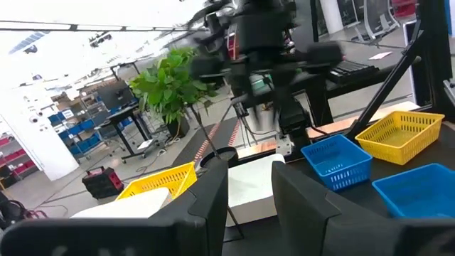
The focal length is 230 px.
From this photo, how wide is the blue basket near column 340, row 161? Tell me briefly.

Roughly 125 mm.

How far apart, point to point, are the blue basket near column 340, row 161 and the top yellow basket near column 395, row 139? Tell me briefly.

I'd say 144 mm.

